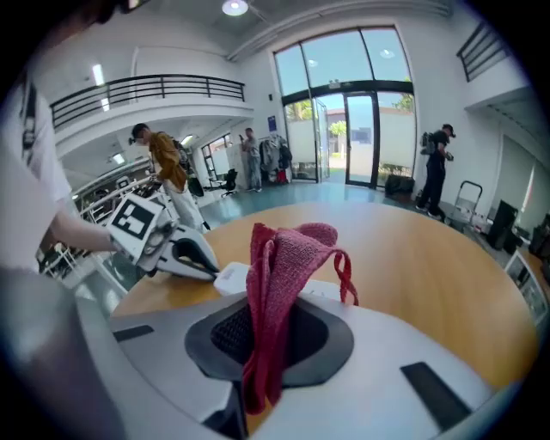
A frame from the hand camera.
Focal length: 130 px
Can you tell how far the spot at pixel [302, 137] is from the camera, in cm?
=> about 322.1 cm
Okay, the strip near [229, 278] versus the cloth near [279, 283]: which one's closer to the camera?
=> the cloth
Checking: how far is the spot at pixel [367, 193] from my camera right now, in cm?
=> about 261.9 cm
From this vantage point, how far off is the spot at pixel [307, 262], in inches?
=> about 3.1 in
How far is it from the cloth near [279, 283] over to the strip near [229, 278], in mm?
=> about 146 mm
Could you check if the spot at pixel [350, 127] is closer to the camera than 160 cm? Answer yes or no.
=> no
